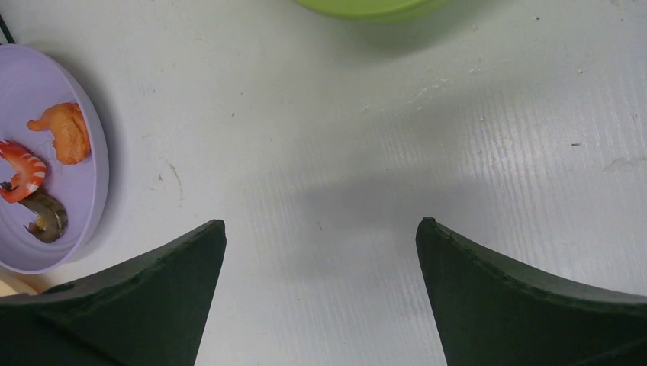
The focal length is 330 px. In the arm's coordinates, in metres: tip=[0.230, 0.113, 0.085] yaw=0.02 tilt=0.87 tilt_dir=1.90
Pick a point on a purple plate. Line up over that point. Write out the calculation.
Purple plate: at (39, 85)
Spot straight below the gripper: (359, 205)
Gap right in the picture ~ -0.291 m
Gap up in the picture ~ 0.099 m
Picture right, in the arm's axes = (cos(yaw), sin(yaw)) = (cos(0.02), sin(0.02)) = (1.000, 0.020)
Picture up, in the arm's axes = (-sin(yaw), cos(yaw)) = (-0.020, 1.000)
Move = gap right * picture right + gap up * picture up = -0.291 * (1.000, 0.020) + 0.099 * (-0.020, 1.000) = (-0.293, 0.093) m
Goal = tip + move = (0.230, 0.113) + (-0.293, 0.093) = (-0.063, 0.206) m
Length of the move = sqrt((-0.293)**2 + 0.093**2) = 0.307 m
Already lined up (within 0.02 m)? 0.307 >= 0.02, so no
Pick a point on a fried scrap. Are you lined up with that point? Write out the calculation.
Fried scrap: at (61, 120)
Spot straight below the gripper: (359, 205)
Gap right in the picture ~ -0.241 m
Gap up in the picture ~ 0.065 m
Picture right, in the arm's axes = (cos(yaw), sin(yaw)) = (cos(0.02), sin(0.02)) = (1.000, 0.020)
Picture up, in the arm's axes = (-sin(yaw), cos(yaw)) = (-0.020, 1.000)
Move = gap right * picture right + gap up * picture up = -0.241 * (1.000, 0.020) + 0.065 * (-0.020, 1.000) = (-0.242, 0.060) m
Goal = tip + move = (0.230, 0.113) + (-0.242, 0.060) = (-0.012, 0.173) m
Length of the move = sqrt((-0.242)**2 + 0.060**2) = 0.249 m
Lined up (within 0.02 m)? 0.249 >= 0.02, so no
